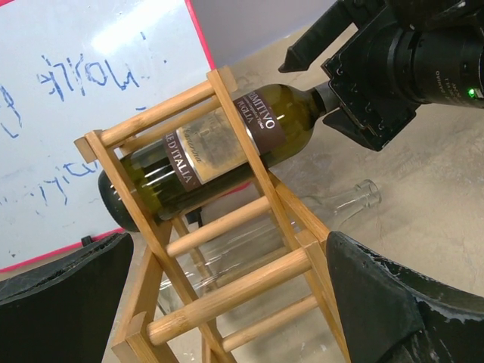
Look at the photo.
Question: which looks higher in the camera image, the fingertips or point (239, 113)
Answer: Point (239, 113).

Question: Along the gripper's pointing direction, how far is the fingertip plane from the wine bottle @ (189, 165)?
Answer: 10.7 cm.

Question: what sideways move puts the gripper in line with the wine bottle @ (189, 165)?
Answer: Left 3.7 cm.

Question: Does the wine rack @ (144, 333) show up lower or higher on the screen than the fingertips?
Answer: Lower.

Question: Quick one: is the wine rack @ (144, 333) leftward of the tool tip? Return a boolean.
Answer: True

